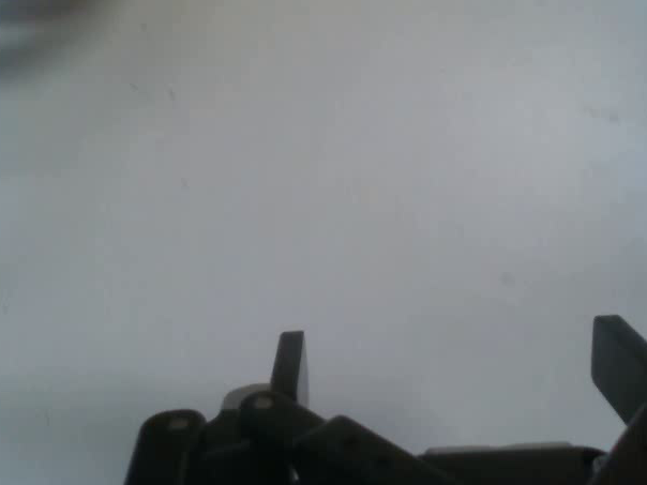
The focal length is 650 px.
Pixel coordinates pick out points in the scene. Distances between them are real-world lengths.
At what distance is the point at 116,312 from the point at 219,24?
16.6 centimetres

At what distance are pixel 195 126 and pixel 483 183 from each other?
0.161 meters

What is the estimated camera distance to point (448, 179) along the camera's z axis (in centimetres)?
35.5

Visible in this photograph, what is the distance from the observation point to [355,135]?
1.168ft

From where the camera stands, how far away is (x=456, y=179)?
1.166 ft

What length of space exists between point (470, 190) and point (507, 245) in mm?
36

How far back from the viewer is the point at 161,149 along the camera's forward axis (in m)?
0.352

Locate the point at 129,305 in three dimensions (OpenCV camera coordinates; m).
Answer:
(-0.102, 0.033, 0.344)

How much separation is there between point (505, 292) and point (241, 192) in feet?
0.499

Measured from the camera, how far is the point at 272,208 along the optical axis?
0.350 m

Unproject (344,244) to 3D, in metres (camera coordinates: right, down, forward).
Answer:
(0.011, 0.001, 0.349)

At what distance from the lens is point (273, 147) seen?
0.353 metres

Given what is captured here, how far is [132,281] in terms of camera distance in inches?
13.58

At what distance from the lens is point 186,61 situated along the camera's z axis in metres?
0.356

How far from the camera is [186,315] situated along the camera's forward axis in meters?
0.344

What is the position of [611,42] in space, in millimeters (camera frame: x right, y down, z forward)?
(162, -113, 367)

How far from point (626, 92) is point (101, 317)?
0.312 meters

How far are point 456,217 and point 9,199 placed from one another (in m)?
0.240
